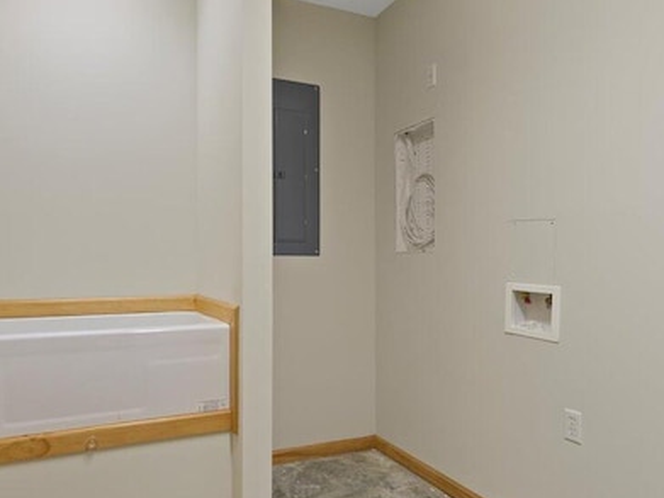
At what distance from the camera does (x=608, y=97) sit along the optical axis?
1.64 metres

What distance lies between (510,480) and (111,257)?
205 centimetres

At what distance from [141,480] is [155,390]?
321 mm

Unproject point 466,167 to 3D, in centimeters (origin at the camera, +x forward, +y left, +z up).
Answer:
(224, -62, 38)

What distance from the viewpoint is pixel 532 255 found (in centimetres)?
190

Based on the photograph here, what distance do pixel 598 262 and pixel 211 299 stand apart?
1549 mm

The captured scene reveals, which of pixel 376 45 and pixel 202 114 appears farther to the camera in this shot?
pixel 376 45

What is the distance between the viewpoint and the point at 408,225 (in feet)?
8.74

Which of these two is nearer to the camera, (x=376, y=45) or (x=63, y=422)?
(x=63, y=422)

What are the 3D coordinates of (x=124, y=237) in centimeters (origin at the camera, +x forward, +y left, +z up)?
(231, 103, 6)

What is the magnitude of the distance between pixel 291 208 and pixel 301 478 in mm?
1443

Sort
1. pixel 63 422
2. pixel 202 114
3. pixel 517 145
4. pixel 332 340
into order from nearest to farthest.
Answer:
1. pixel 63 422
2. pixel 517 145
3. pixel 202 114
4. pixel 332 340

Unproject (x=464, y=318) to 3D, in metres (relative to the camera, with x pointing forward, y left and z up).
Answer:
(2.25, -0.61, -0.33)

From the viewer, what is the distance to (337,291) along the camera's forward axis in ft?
9.30

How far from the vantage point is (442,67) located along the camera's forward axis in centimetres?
240

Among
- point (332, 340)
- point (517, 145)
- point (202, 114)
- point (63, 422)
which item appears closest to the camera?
point (63, 422)

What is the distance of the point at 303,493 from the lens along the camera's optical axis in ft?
7.49

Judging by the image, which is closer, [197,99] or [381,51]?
[197,99]

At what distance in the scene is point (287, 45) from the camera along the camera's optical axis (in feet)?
8.86

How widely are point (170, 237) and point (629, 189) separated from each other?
77.8 inches

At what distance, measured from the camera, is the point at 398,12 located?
274cm

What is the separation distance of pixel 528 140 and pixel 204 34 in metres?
1.59

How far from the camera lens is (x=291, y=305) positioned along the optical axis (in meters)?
2.71
